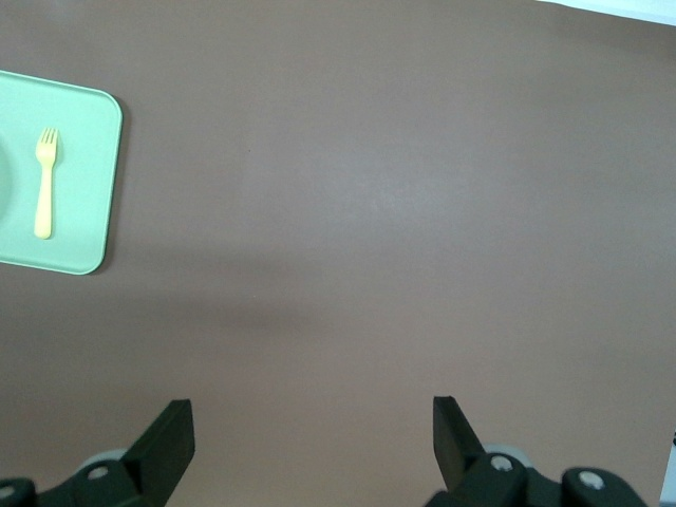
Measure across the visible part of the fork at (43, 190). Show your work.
Physical span ≈ 15.7 cm
Opposite edges: (40, 238), (47, 128)
Span in pixels = √((47 - 40)² + (238 - 128)²) = 110 px
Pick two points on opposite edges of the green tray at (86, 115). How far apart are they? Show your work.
Physical span ≈ 26.5 cm
Opposite edges: (38, 267), (62, 84)
Span in pixels = √((62 - 38)² + (267 - 84)²) = 185 px
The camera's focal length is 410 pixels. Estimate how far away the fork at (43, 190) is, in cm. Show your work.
Depth = focal length × physical span / span in pixels = 410 × 15.7 / 110 = 58.5 cm
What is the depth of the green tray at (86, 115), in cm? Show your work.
Depth = focal length × physical span / span in pixels = 410 × 26.5 / 185 = 58.7 cm
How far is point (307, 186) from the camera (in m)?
0.61
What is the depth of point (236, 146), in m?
0.60
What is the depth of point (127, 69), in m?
0.58
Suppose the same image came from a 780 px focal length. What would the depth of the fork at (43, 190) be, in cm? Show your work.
Depth = focal length × physical span / span in pixels = 780 × 15.7 / 110 = 111.3 cm
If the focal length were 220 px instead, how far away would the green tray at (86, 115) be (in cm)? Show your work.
Depth = focal length × physical span / span in pixels = 220 × 26.5 / 185 = 31.5 cm
